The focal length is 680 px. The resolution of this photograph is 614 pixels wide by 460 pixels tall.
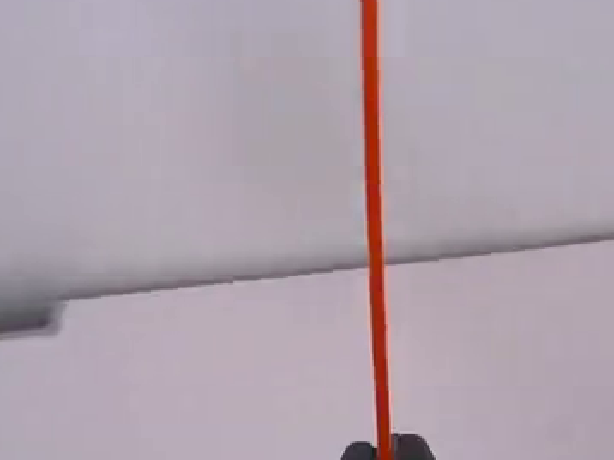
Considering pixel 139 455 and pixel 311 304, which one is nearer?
pixel 139 455

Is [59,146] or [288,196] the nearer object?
[59,146]

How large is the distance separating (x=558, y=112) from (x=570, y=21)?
0.091 metres

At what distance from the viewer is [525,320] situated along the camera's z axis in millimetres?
613

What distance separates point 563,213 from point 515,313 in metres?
0.128

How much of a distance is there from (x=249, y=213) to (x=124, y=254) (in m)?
0.111

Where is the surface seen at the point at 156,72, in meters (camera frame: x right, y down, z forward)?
(-0.100, -0.106, 0.467)

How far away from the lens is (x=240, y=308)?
0.599 m

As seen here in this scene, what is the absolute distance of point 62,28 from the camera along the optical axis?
43.2 cm

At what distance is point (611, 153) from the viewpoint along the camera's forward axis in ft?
2.019

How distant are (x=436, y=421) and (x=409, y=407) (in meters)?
0.025

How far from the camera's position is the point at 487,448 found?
522 millimetres

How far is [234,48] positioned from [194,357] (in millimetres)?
250

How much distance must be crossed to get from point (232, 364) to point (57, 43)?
27.3 cm

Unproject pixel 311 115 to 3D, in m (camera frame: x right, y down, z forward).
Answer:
(0.004, -0.087, 0.515)

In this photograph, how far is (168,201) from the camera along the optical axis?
554 millimetres

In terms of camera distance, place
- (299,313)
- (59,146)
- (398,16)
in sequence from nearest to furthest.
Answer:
(398,16) < (59,146) < (299,313)

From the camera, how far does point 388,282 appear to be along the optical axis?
632 mm

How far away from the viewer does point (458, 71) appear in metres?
0.511

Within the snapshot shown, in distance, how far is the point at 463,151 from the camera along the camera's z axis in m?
0.576

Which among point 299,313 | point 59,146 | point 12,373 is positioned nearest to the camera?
point 59,146

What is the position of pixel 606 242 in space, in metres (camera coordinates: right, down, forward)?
(0.321, 0.014, 0.692)

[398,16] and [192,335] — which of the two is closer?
[398,16]
